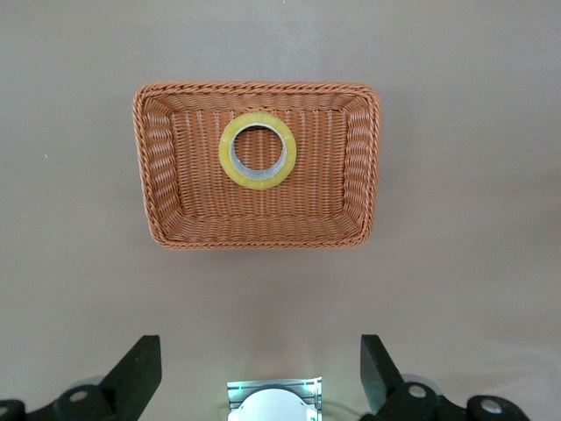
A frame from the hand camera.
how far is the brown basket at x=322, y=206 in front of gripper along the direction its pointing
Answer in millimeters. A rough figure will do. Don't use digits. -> Four hundred fifteen millimetres.
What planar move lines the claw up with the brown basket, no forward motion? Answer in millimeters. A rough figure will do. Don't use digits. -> Right seventy-five millimetres; up thirty-nine millimetres.
